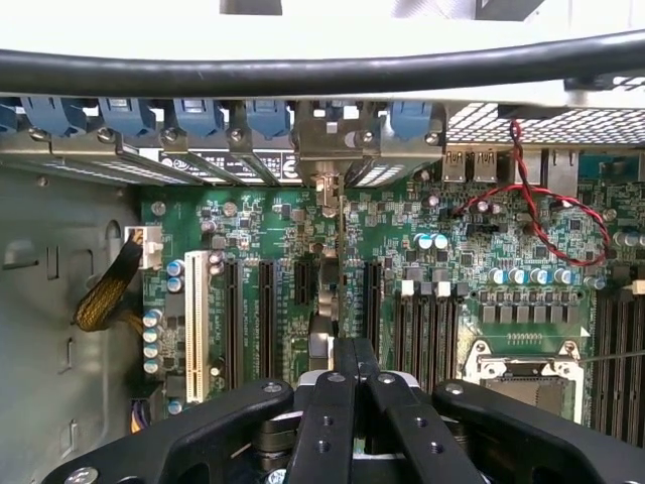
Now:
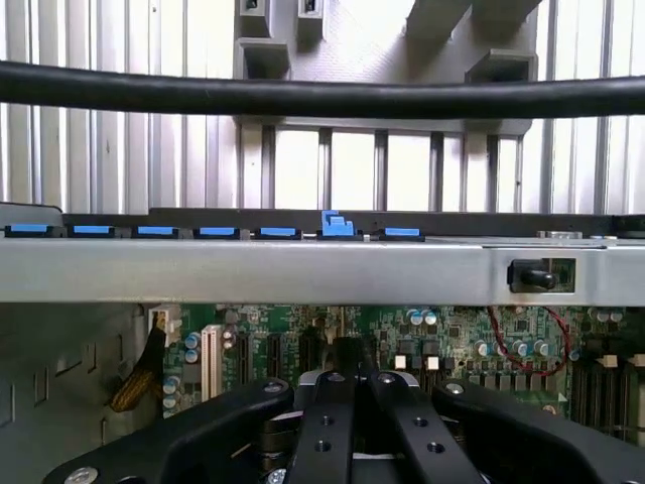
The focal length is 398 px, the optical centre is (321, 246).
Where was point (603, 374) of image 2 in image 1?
[630, 303]
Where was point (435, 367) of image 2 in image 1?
[447, 293]
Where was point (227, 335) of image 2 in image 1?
[213, 259]
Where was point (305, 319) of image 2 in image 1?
[301, 244]
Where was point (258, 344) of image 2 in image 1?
[249, 273]
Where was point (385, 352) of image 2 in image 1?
[390, 281]
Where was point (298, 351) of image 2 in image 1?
[294, 280]
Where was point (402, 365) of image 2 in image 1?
[410, 291]
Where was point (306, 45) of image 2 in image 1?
out of view
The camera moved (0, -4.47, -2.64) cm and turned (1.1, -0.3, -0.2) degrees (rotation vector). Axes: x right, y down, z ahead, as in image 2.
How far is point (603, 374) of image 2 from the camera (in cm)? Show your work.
In image 1: (630, 303)
Lens distortion: small
Without the rotation = (630, 303) rotated by (-1.1, 0.3, 0.2) degrees = (634, 312)
Disparity in y = 312 - 374 = -62 px
Pixels from centre = 312 - 246 = 66 px
Depth = (focal length * move down - pixels from centre * move ahead) / disparity = (398 * (-4.47) - 66 * (-2.64)) / (-62) = (-1779.06 - (-174.24)) / (-62) = -1604.82 / (-62) = 25.9 cm
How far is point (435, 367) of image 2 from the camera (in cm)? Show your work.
In image 1: (447, 293)
Lens distortion: small
Without the rotation = (447, 293) rotated by (-1.1, 0.3, 0.2) degrees = (449, 301)
Disparity in y = 301 - 367 = -66 px
Pixels from centre = 301 - 246 = 55 px
Depth = (focal length * move down - pixels from centre * move ahead) / disparity = (398 * (-4.47) - 55 * (-2.64)) / (-66) = (-1779.06 - (-145.2)) / (-66) = -1633.86 / (-66) = 24.8 cm
